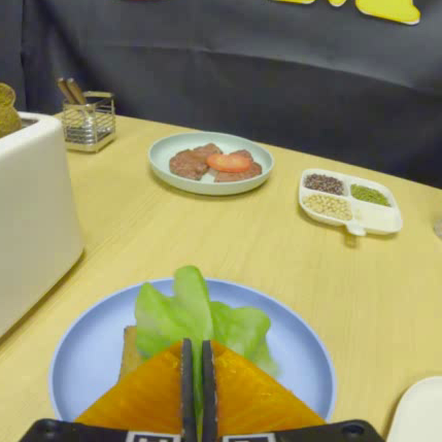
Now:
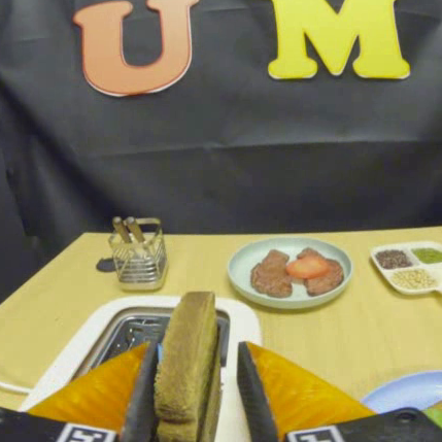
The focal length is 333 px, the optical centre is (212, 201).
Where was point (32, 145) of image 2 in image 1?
[48, 36]
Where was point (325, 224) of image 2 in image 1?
[288, 141]
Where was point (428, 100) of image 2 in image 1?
[433, 51]
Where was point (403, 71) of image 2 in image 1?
[411, 17]
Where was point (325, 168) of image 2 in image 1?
[303, 90]
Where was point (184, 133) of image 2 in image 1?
[177, 36]
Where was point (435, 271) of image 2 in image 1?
[359, 208]
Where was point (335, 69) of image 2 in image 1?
[335, 0]
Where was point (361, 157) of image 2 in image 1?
[344, 87]
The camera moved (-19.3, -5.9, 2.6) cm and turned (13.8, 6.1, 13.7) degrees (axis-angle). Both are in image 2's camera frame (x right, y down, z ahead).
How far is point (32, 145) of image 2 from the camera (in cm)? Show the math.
In image 1: (48, 36)
Lens distortion: too large to triangulate
Depth by eye ≈ 81.4 cm
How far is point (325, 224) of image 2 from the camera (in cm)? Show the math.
In image 1: (288, 141)
Lens distortion: too large to triangulate
Depth by eye ≈ 81.5 cm
